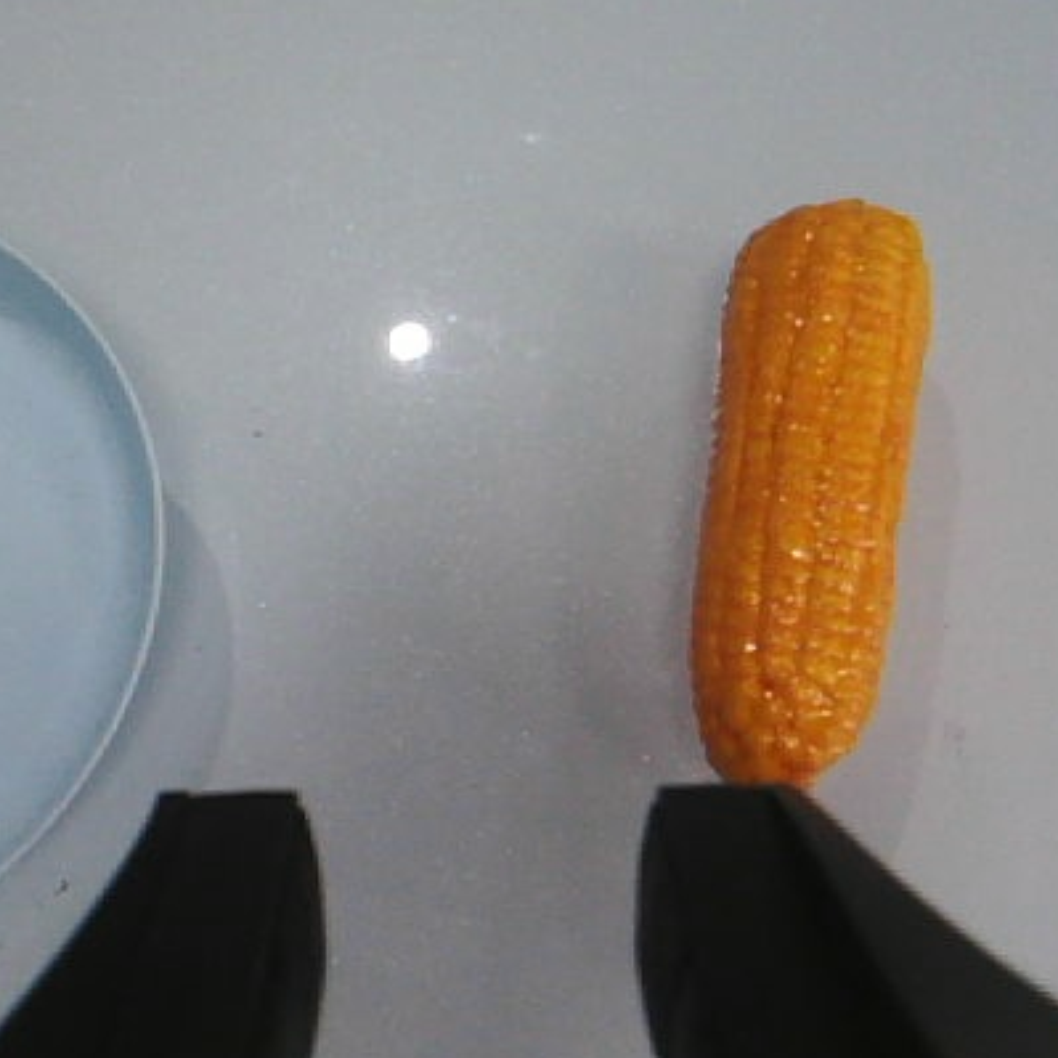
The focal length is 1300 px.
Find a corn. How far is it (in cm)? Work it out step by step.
Position in the image: (823, 327)
Endpoints: (708, 480), (900, 505)
Apparent size = sqrt((900 - 708)^2 + (505 - 480)^2) = 194 px
Physical size ≈ 3.9 cm
Depth = focal length * physical size / apparent size = 1300 * 3.9 / 194 = 26.1 cm
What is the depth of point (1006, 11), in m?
0.351
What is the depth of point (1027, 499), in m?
0.300
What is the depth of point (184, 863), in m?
0.102
